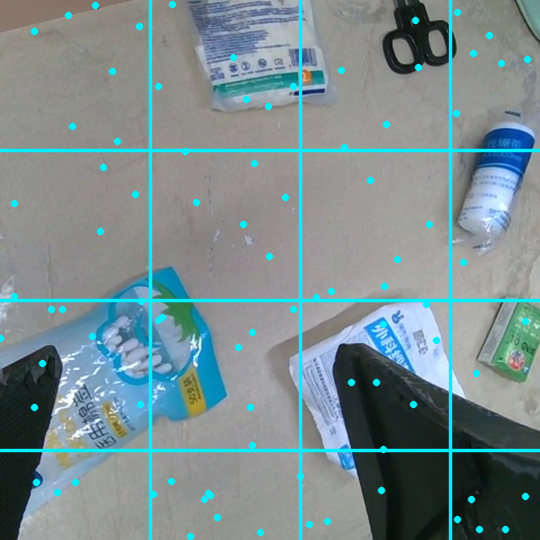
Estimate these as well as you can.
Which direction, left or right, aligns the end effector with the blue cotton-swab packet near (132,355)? Left
